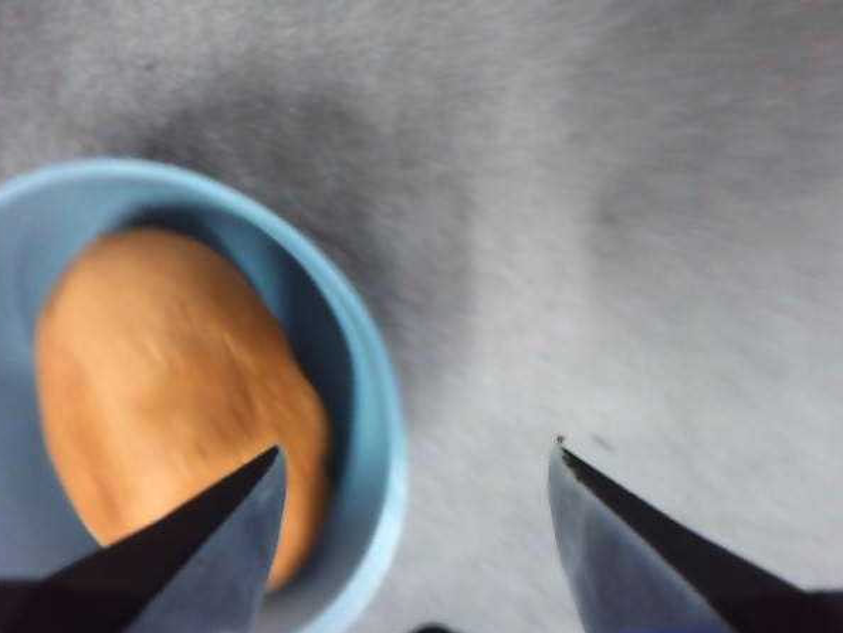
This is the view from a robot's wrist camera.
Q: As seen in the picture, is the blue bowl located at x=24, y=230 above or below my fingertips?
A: above
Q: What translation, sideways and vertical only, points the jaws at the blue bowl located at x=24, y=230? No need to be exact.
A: left 9 cm / up 4 cm
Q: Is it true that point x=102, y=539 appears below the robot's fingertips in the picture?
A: yes
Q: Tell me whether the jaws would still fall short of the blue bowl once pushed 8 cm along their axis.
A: no
